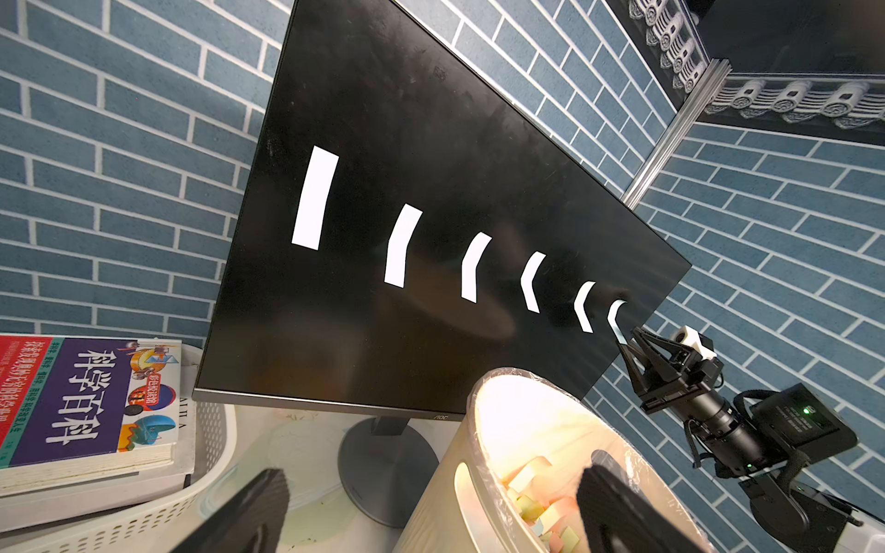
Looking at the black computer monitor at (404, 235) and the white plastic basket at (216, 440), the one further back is the white plastic basket.
